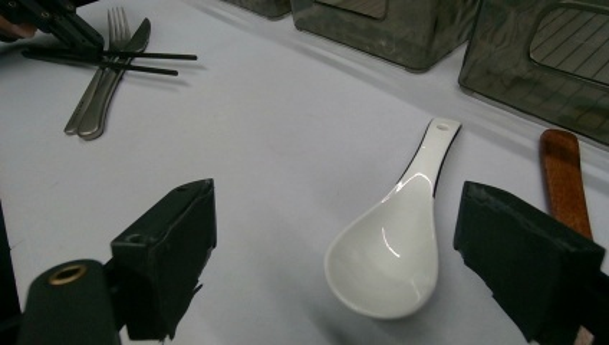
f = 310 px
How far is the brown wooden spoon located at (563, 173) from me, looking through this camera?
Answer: 15.0 centimetres, roughly.
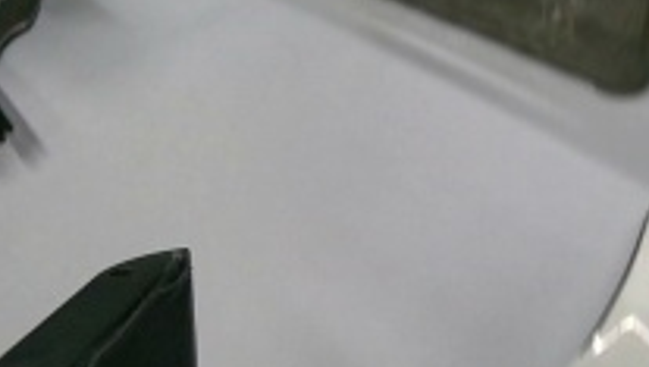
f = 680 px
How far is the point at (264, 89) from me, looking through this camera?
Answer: 27.4 centimetres, roughly.
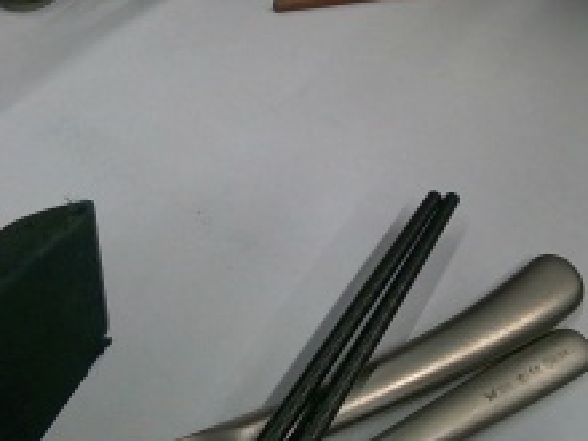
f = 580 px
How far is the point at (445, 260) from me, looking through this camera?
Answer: 17.0 centimetres, roughly.
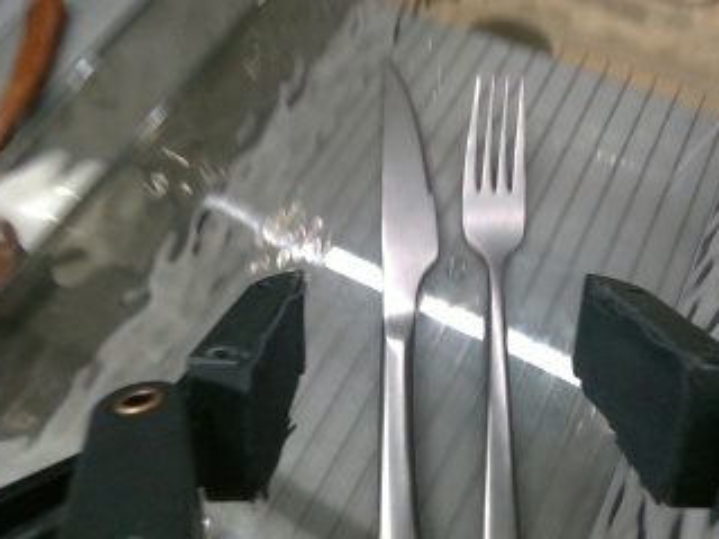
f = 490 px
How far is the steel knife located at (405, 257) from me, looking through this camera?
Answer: 18.0 centimetres, roughly.
